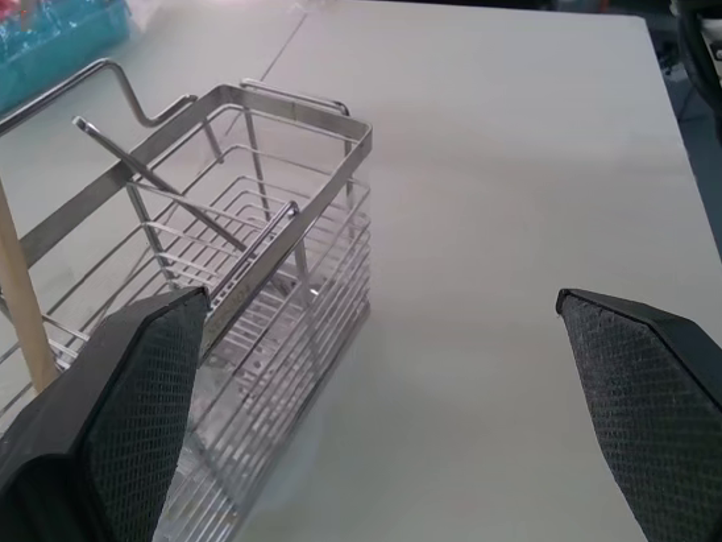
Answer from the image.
farther item, the spot at (200, 311) vs the spot at (320, 375)	the spot at (320, 375)
foreground pick, the spot at (92, 396) vs the spot at (177, 439)	the spot at (92, 396)
farther from camera (the spot at (718, 479) vs the spot at (348, 420))	the spot at (348, 420)
camera depth of the spot at (638, 339)	0.078 m
the spot at (320, 375)–the spot at (200, 311) distance	0.201 m
real distance the spot at (92, 396) to the spot at (718, 479)	0.074 m
